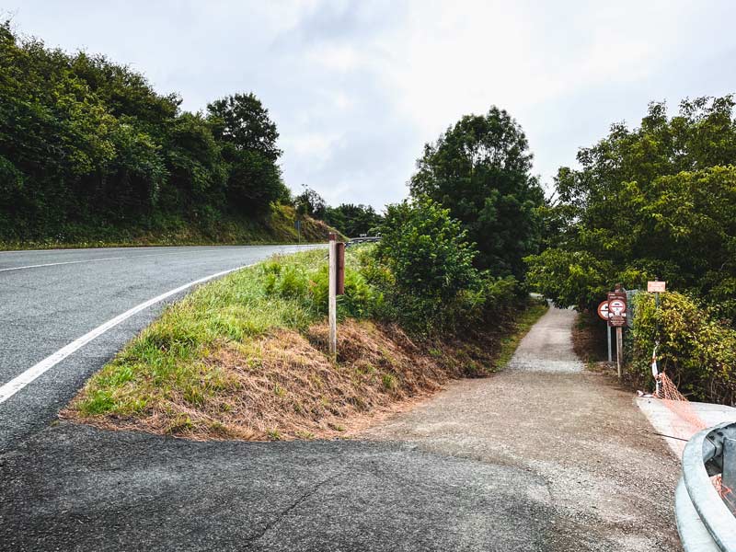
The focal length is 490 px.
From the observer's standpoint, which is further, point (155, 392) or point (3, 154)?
point (3, 154)

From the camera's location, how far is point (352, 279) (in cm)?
1081

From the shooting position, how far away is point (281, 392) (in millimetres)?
5984

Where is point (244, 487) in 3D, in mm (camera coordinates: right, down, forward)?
(-855, 1458, 3395)

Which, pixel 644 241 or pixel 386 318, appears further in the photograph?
pixel 644 241

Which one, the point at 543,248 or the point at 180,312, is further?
the point at 543,248

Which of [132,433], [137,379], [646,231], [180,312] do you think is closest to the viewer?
[132,433]

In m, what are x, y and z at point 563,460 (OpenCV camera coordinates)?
(1.87, 1.76, 4.69)

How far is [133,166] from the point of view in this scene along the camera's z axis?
23359mm

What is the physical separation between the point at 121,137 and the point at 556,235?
20784 millimetres

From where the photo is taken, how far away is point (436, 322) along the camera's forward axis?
14.9 m

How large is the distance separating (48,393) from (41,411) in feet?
1.20

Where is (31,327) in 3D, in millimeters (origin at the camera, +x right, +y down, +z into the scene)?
(-4244, 656, 6203)

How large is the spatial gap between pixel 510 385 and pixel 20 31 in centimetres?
2718

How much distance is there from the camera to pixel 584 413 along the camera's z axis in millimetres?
7426

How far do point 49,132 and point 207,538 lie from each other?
21334 mm

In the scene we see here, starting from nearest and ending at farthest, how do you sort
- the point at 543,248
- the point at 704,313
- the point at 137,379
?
the point at 137,379 → the point at 704,313 → the point at 543,248

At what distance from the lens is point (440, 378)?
1185cm

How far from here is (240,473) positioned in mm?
3643

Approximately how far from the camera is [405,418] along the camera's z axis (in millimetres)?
6961

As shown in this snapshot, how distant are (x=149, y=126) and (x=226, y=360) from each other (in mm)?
26636

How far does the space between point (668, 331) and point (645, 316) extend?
59 cm

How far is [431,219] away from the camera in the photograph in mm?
15211
